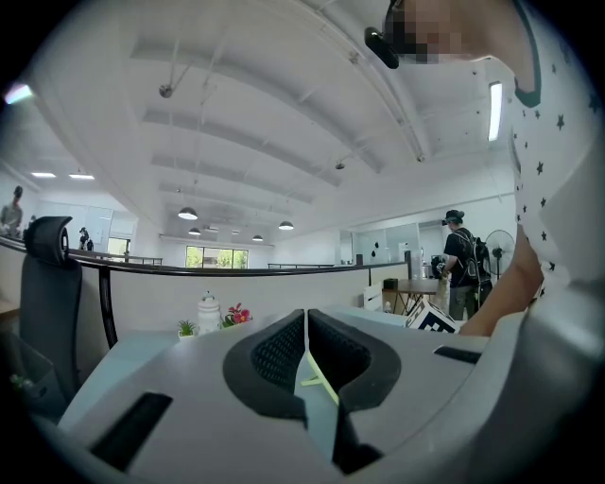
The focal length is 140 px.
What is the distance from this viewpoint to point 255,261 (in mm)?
5437

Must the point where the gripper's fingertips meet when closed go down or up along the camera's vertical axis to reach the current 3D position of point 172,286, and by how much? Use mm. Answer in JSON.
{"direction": "down", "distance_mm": 129}

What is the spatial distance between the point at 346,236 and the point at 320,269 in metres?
4.673

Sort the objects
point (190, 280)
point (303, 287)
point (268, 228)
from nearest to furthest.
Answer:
point (190, 280), point (303, 287), point (268, 228)

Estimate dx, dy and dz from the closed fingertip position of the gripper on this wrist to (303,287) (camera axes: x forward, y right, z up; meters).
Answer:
(0.722, 0.001, -0.230)

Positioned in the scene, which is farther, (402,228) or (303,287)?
(402,228)

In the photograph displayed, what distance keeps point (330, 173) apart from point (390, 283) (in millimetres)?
3504

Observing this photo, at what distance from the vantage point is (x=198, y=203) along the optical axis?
4.670 meters

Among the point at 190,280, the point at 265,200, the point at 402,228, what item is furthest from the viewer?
the point at 265,200

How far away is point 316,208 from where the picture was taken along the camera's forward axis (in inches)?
218.39

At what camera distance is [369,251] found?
5.250 metres

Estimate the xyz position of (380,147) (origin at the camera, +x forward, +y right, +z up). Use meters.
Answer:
(2.656, 1.761, 2.101)

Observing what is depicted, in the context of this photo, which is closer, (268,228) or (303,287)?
(303,287)

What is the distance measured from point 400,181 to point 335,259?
3.112 meters

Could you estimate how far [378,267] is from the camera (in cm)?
154.4

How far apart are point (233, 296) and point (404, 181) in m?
4.334

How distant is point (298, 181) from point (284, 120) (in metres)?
2.127

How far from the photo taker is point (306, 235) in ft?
18.363

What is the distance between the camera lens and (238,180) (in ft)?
12.648

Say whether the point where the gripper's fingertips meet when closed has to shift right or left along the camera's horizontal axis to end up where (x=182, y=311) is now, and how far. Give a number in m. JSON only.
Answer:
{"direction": "left", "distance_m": 0.486}

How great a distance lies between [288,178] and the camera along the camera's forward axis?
13.757ft

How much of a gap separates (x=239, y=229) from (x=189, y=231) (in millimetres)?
2022

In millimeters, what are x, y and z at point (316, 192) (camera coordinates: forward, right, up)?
(4969, 494, 1745)

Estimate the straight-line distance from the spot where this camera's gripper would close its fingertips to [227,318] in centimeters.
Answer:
43.0

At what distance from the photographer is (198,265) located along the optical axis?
467.1cm

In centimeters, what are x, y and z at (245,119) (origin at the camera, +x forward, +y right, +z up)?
(215.6, -110.2, 234.5)

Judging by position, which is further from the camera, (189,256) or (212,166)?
(189,256)
